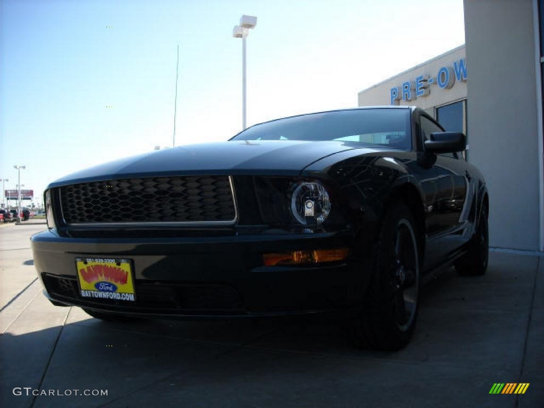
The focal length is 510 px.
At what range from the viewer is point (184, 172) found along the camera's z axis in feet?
7.13

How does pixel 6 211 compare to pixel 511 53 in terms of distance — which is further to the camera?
pixel 6 211

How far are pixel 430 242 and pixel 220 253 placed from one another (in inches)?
57.9

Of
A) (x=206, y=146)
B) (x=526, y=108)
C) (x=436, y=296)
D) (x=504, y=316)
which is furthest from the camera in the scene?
(x=526, y=108)

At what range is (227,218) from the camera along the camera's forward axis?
2.10 meters

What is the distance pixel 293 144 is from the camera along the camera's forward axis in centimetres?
252

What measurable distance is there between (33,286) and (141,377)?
296 centimetres

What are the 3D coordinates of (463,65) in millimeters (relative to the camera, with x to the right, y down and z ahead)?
(4224, -3052, 11320)

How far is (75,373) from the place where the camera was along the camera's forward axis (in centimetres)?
234

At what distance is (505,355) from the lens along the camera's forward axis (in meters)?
2.38

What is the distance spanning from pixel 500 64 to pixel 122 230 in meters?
6.01

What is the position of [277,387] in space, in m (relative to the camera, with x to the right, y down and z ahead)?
(0.02, 0.74, 2.07)

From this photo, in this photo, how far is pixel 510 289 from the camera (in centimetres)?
402

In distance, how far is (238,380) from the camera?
7.12 ft

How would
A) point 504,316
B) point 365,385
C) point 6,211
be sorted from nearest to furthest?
point 365,385 → point 504,316 → point 6,211

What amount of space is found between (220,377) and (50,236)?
43.1 inches

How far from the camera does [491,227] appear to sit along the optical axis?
273 inches

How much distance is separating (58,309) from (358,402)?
2655mm

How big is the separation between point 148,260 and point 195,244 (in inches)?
9.0

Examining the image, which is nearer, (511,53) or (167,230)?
(167,230)

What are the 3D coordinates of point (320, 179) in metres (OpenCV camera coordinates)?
(0.19, -0.10, 2.05)

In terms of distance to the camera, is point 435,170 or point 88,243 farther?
point 435,170

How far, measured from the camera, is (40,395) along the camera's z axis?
2.08 metres
